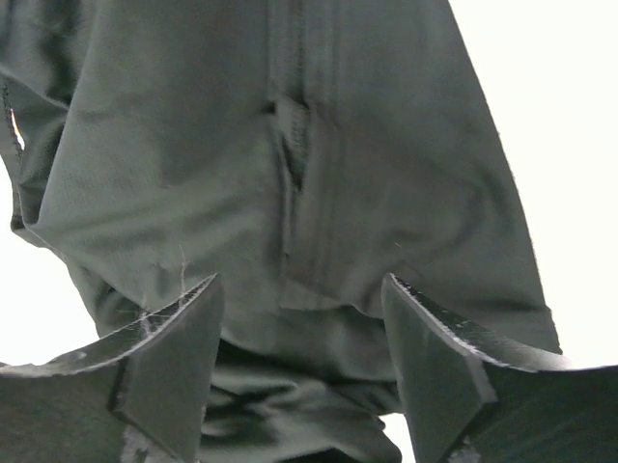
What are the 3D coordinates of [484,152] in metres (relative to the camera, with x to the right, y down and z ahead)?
(0.078, -0.035, 0.165)

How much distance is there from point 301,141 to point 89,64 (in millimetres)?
103

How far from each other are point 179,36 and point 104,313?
0.474 feet

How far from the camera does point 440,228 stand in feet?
0.581

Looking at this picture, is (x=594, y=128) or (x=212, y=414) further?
(x=212, y=414)

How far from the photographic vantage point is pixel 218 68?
0.557ft

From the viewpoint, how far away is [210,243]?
0.633 feet

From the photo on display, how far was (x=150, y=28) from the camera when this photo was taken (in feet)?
0.547

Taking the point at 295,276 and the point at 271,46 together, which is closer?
the point at 271,46

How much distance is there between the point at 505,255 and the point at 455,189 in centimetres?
4.0

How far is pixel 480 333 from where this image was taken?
0.088 m

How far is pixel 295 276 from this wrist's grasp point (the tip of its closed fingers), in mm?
42

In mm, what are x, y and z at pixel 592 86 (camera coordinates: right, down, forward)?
(117, -60, 153)

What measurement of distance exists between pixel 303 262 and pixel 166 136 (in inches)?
3.47

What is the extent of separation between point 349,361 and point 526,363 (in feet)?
0.427

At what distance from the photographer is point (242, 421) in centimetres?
19.0

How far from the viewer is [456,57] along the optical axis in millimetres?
156

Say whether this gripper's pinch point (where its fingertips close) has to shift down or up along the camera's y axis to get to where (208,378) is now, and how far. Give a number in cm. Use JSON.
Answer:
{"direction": "down", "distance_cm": 2.7}

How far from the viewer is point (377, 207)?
0.178 m

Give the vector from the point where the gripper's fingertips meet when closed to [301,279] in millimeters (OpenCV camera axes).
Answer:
(-1, 3, 41)

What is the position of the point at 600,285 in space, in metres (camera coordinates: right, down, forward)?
(0.138, 0.025, 0.175)

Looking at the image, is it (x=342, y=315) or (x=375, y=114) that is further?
(x=342, y=315)

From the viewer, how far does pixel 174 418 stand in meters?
0.093

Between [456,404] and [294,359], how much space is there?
119mm

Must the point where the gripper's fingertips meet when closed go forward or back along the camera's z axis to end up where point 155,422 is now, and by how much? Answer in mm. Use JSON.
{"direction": "back", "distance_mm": 68}
